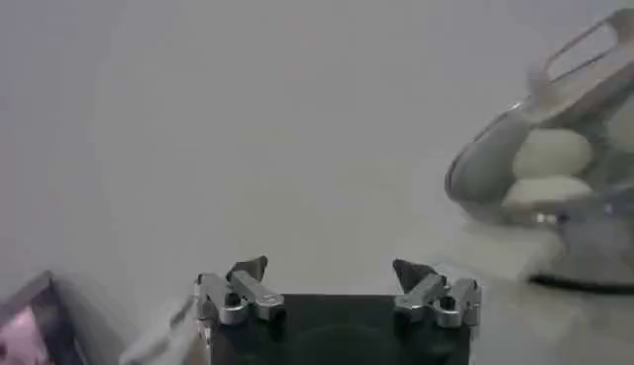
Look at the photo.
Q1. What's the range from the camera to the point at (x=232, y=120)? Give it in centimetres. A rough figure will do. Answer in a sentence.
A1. The camera is 62 cm from the point at (x=232, y=120).

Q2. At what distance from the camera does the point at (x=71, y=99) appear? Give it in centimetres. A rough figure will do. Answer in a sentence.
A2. It's 62 cm away.

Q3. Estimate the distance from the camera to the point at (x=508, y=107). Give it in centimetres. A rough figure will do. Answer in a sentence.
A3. The depth is 58 cm.

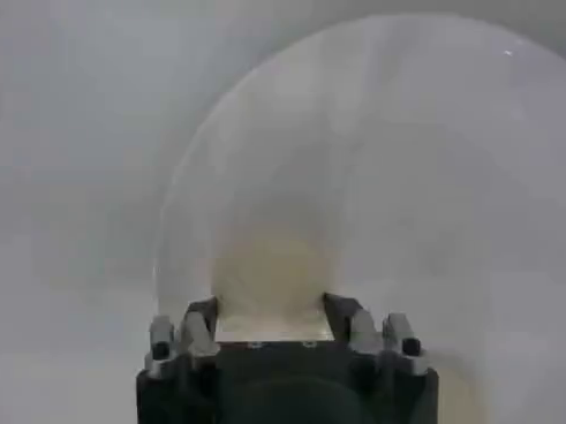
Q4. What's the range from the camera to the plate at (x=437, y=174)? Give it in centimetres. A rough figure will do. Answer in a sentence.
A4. The camera is 25 cm from the plate at (x=437, y=174).

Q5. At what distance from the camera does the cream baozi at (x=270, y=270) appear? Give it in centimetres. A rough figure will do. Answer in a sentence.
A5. It's 24 cm away.

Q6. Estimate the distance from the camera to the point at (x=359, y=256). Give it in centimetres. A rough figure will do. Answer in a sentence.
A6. The depth is 25 cm.

